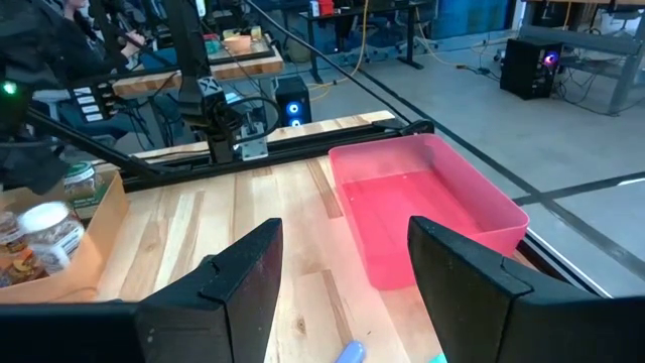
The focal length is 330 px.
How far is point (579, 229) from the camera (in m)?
1.499
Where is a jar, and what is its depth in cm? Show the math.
Position in the image: (52, 228)
Opposite edges: (36, 207), (71, 259)
Apparent size = √((71 - 36)² + (259 - 207)²) = 63 px
Real size ≈ 7.4 cm
Depth = focal length · real size / apparent size = 330 · 7.4 / 63 = 38.8 cm
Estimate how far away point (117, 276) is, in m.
0.439
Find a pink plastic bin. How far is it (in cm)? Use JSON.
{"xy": [404, 177], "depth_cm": 60.3}
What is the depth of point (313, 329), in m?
0.353
